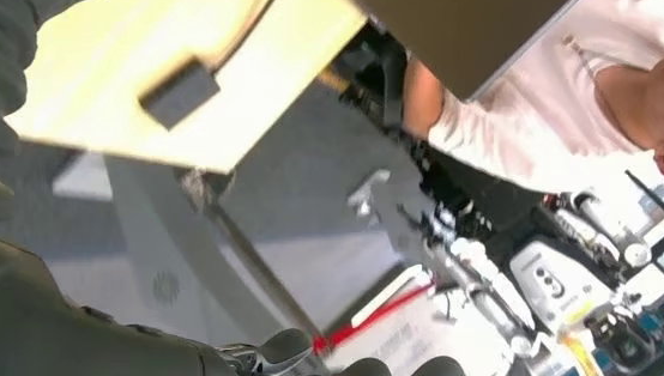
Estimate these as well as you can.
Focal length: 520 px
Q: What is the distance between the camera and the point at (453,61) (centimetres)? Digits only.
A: 29.1
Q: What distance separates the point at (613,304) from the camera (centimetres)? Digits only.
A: 146.9
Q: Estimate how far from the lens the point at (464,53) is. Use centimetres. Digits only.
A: 28.8
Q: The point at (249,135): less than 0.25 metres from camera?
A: no
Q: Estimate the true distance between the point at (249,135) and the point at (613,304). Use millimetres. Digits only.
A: 1339
